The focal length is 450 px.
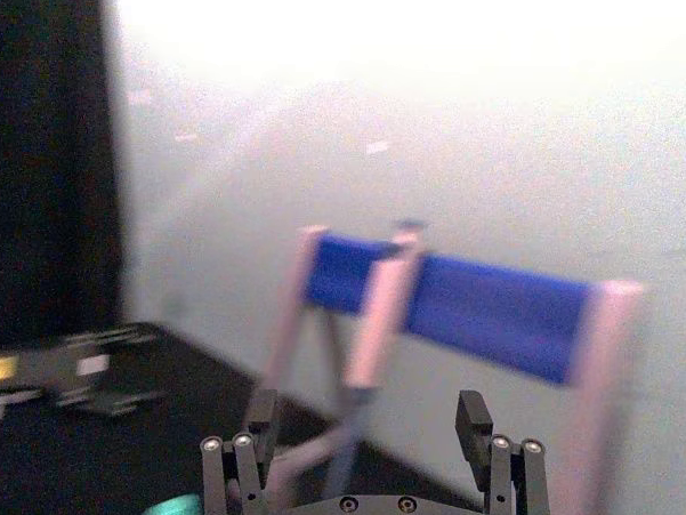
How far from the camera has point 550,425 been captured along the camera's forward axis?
41.5cm

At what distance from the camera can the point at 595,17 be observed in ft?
1.18

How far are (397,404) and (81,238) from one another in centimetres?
77.0

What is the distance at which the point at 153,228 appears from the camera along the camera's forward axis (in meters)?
0.91

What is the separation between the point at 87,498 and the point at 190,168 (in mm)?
535

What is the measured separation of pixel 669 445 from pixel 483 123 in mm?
316

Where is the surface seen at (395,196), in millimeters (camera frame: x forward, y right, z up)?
(510, 60, 69)

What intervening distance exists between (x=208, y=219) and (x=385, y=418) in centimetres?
44.8

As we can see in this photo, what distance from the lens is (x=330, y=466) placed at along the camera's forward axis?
511mm

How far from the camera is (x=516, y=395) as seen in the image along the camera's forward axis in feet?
1.43

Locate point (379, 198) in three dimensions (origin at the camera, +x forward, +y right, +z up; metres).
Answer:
(0.526, 0.043, 0.069)

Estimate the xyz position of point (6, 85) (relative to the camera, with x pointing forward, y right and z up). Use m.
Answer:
(0.841, -0.628, 0.322)

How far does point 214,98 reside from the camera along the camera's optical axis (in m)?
0.73

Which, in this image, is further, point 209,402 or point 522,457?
point 209,402

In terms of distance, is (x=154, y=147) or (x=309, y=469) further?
(x=154, y=147)

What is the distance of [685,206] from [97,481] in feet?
1.93

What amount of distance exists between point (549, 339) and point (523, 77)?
244 millimetres

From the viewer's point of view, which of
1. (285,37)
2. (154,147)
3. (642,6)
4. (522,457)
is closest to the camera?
(522,457)

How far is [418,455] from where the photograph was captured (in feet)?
1.70

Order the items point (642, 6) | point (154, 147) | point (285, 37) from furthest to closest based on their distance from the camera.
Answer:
point (154, 147) > point (285, 37) > point (642, 6)

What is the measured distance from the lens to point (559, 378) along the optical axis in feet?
0.93

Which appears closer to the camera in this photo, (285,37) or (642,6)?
(642,6)

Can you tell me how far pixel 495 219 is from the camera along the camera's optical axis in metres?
0.43
